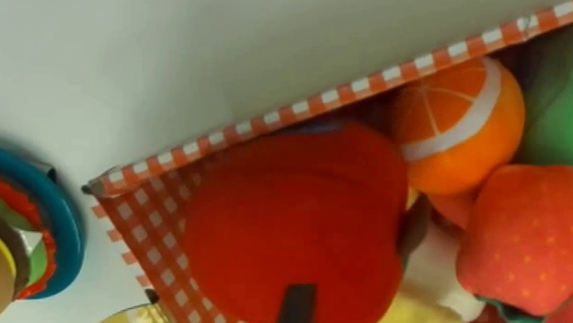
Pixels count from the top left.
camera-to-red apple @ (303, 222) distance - 201 mm.
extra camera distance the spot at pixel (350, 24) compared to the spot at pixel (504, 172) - 73 mm.
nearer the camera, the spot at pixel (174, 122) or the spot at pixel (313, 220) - The spot at pixel (313, 220).
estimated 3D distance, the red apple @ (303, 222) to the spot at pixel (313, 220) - 3 mm.
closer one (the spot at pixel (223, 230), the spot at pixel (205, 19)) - The spot at pixel (223, 230).
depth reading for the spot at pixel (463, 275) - 242 mm.
